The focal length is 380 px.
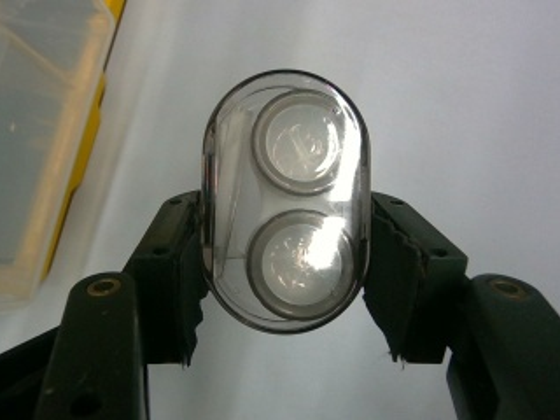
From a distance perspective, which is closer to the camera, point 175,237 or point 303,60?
point 175,237

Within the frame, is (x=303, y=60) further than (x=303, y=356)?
Yes

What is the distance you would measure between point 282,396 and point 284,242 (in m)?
0.18

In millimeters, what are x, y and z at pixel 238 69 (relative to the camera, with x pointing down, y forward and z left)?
(-98, 263, 29)

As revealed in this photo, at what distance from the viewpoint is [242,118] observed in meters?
0.09

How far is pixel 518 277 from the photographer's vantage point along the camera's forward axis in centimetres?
23.9

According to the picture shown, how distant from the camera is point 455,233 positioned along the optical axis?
9.60 inches

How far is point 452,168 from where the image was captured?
25.0 centimetres

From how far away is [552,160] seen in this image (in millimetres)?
249

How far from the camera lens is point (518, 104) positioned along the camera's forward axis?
25.4 cm

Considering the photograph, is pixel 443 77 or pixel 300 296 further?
pixel 443 77

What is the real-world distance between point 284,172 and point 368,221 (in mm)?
24

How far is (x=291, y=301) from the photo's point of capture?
92 millimetres

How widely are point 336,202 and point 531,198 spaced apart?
20.7 centimetres

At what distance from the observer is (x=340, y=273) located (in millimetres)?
92

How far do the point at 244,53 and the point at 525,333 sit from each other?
0.25m

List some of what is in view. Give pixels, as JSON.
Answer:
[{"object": "clear oval plastic case", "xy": [286, 200]}]

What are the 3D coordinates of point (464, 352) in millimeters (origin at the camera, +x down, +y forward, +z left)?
(26, 71, -33)
